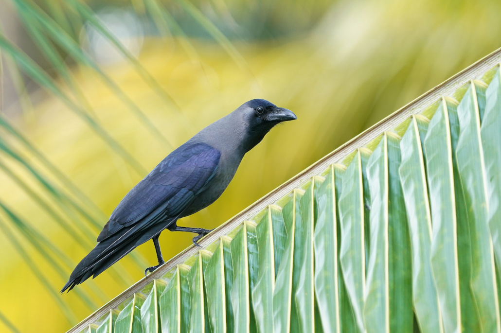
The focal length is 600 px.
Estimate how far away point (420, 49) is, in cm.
103.1
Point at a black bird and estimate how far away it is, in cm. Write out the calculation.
Pixel: (181, 187)
Edge pixels: (61, 291), (276, 105)
Apparent span = √((276 − 61)² + (291 − 105)²) = 284 px
Real span ≈ 36.5 cm
Distance from the camera = focal length × real span ÷ apparent span = 600 × 36.5 ÷ 284 = 77.1 cm
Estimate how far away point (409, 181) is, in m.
0.495
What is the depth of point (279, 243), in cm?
53.5
